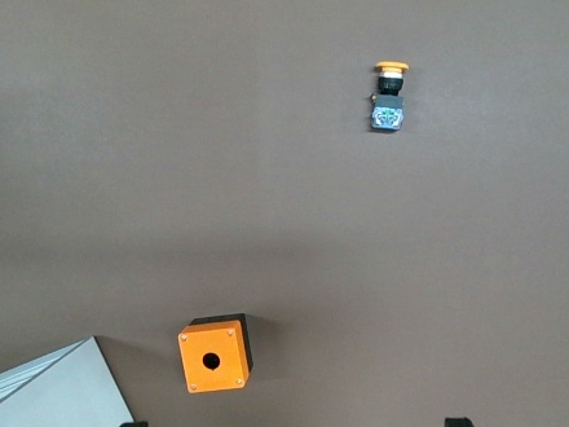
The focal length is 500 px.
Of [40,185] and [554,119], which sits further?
[40,185]

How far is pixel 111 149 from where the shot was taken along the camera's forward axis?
66.5 centimetres

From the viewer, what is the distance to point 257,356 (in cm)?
67.0

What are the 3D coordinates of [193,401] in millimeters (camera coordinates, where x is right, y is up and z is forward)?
(-125, -260, 688)

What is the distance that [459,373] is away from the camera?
637 millimetres

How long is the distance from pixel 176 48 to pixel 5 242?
343 mm

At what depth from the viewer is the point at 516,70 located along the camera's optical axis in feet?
1.94

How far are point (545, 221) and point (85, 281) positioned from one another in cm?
60.4

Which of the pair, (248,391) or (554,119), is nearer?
(554,119)

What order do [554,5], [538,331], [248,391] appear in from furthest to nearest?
[248,391] > [538,331] > [554,5]

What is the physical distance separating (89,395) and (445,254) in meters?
0.48

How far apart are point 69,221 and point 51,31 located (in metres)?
0.24

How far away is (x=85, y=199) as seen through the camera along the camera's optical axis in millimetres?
676

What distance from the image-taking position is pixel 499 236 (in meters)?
0.61

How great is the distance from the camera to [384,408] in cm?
65.5

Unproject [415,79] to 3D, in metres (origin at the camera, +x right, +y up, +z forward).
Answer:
(0.160, 0.163, 0.608)

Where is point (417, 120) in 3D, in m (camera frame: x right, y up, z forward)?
(0.164, 0.114, 0.613)

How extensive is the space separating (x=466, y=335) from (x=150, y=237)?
1.423 feet

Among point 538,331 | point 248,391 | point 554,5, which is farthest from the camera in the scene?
point 248,391

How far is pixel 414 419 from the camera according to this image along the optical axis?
652 millimetres

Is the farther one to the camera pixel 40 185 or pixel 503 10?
pixel 40 185

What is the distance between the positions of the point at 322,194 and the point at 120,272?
0.942 ft

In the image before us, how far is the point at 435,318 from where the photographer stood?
2.082ft
